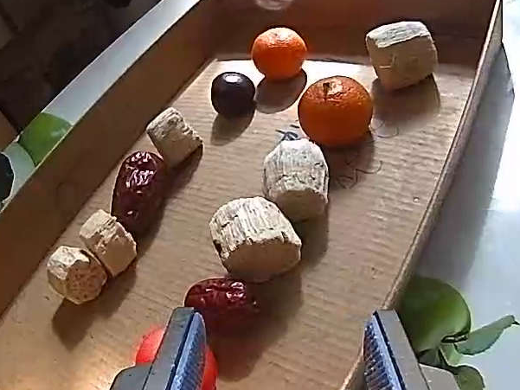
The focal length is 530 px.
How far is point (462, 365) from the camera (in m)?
0.168
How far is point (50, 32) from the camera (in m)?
1.419
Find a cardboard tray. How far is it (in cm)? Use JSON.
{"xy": [30, 358], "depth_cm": 22.9}
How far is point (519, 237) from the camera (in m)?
0.194
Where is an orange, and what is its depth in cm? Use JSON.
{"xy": [333, 108], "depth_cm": 23.8}
